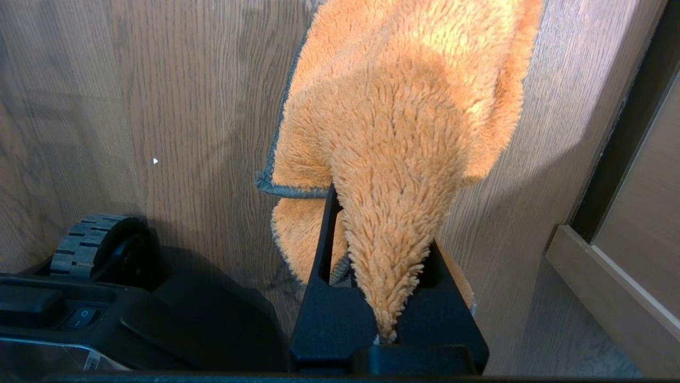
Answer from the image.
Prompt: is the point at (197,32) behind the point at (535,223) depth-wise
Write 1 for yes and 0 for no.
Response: 0

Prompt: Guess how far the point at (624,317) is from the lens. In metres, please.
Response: 0.368

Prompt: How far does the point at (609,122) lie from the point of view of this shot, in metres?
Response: 0.450

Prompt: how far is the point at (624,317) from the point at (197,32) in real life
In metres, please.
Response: 0.593

